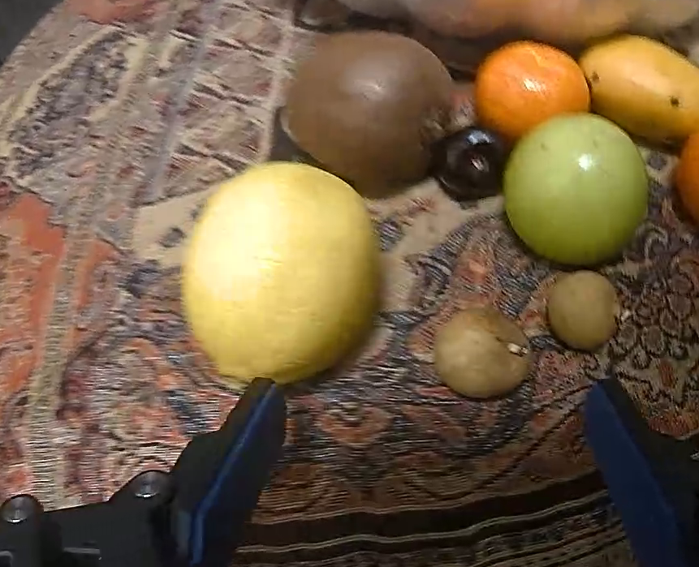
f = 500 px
distance camera to the spot at pixel <37, 333>: 17.2 cm
the spot at pixel <354, 526> depth: 12.5 cm
farther one between the spot at pixel <85, 337> and the spot at pixel <214, 501>: The spot at pixel <85, 337>
the spot at pixel <235, 395> observed depth: 15.0 cm
the spot at pixel <670, 144> depth from viewpoint: 17.5 cm
the spot at pixel <455, 248> z distance from camera: 16.6 cm
d(the spot at pixel <214, 501>, the spot at pixel <37, 333>): 14.2 cm
real distance the spot at pixel <235, 395> to the spot at pixel <85, 337>: 6.8 cm
